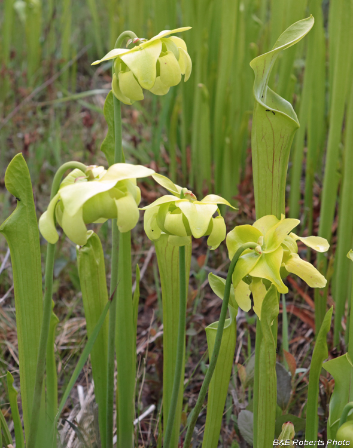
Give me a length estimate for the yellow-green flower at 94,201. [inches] 3.6 in
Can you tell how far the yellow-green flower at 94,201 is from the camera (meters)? 0.428 m
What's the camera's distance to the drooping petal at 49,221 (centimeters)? 43.3 cm
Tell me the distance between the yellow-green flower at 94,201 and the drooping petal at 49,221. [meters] 0.036 m
